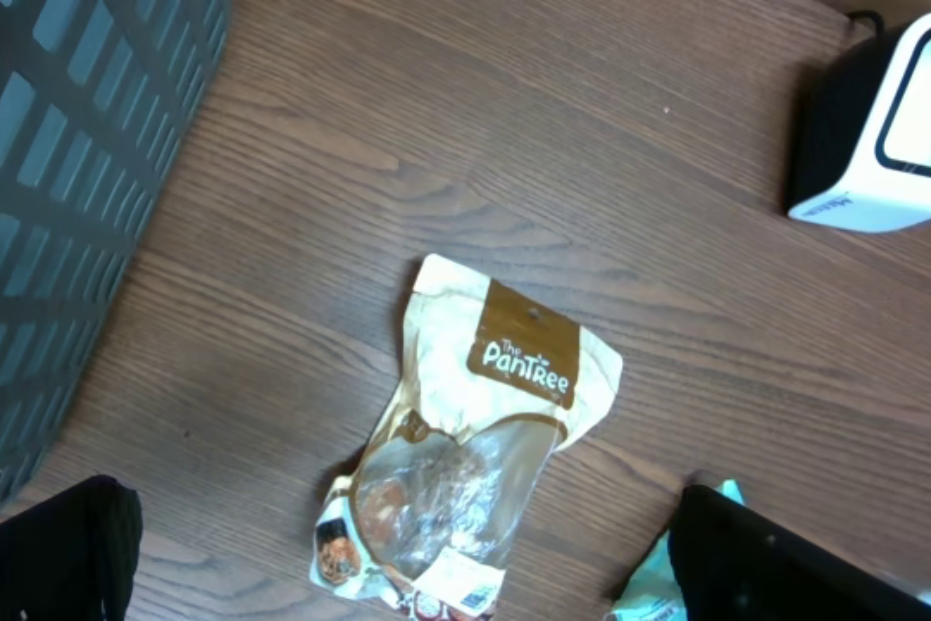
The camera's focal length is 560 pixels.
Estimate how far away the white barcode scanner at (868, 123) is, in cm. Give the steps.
True size ≈ 13.0 cm
Opposite edges: (868, 40), (868, 232)
Apparent size = 232 − 40 = 192 px
Distance = focal length × true size / apparent size = 560 × 13.0 / 192 = 37.9 cm
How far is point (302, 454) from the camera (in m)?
0.364
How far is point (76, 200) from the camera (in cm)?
22.5
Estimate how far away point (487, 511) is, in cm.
32.8
